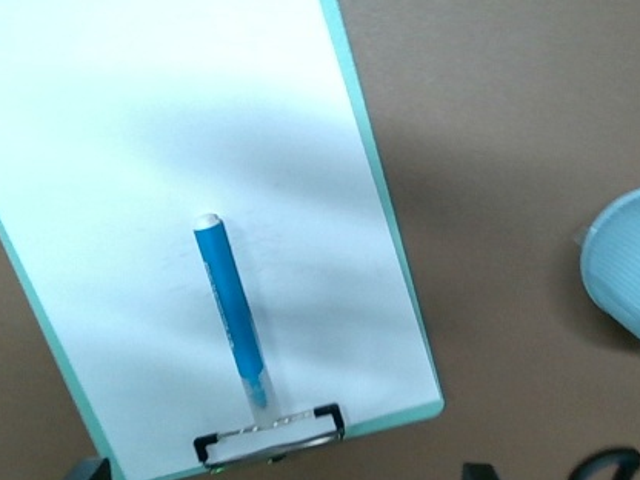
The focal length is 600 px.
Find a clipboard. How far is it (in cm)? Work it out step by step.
Position in the image: (142, 168)
Edge pixels: (4, 243), (374, 143)
Apparent size = √((374 − 4)² + (243 − 143)²) = 383 px
Physical size ≈ 22.1 cm
Depth = focal length × physical size ÷ apparent size = 600 × 22.1 ÷ 383 = 34.6 cm
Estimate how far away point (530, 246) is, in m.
0.342
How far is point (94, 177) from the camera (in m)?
0.333
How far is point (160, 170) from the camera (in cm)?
33.1
